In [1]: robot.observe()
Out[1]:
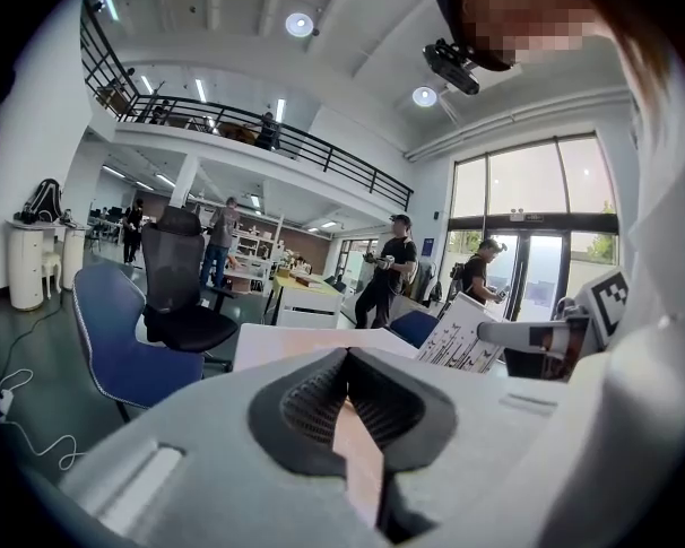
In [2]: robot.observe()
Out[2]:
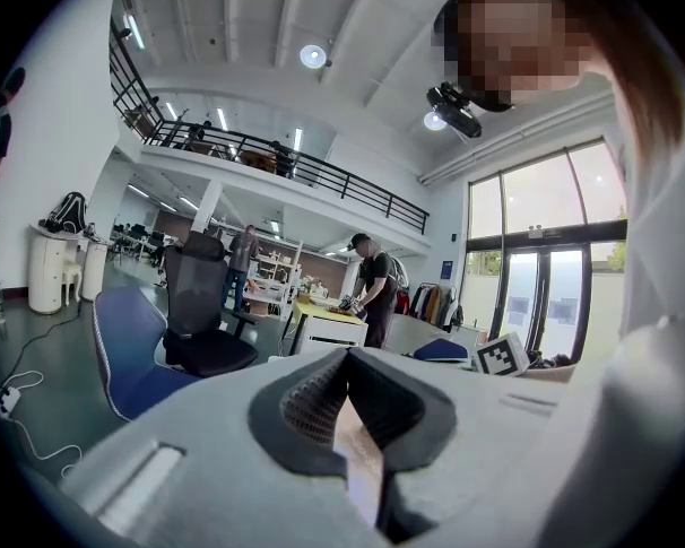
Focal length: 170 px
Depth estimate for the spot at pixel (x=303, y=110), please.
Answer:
10.9 feet
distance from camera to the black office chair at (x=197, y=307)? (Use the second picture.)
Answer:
3.2 feet
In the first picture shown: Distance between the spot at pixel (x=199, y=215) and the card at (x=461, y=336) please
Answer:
12.6 feet
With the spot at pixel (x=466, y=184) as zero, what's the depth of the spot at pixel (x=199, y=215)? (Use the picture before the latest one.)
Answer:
-2.7 feet
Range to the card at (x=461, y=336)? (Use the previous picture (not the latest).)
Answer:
0.6 feet
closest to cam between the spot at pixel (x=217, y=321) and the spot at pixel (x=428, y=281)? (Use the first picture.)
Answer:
The spot at pixel (x=217, y=321)
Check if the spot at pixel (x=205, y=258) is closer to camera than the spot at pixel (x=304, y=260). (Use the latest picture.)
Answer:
Yes
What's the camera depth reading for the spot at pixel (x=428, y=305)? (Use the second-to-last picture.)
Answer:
10.7 feet
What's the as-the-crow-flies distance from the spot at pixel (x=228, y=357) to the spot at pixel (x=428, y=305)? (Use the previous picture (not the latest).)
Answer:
11.2 feet
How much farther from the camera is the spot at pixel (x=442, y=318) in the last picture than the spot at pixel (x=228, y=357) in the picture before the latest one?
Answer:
5.3 feet
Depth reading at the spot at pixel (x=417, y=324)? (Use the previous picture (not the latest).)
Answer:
3.9 feet
